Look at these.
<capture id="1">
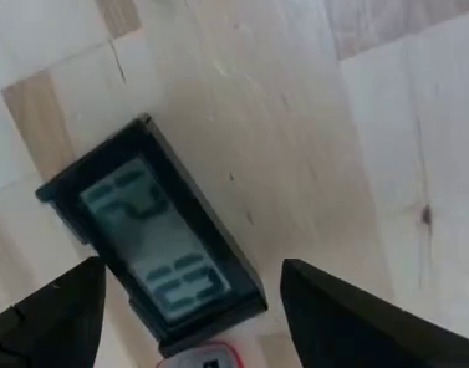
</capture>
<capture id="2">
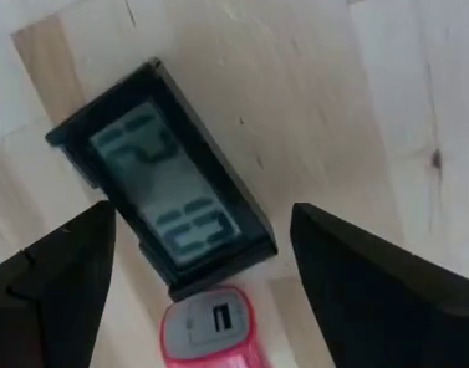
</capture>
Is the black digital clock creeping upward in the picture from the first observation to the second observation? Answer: yes
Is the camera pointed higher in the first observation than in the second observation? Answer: yes
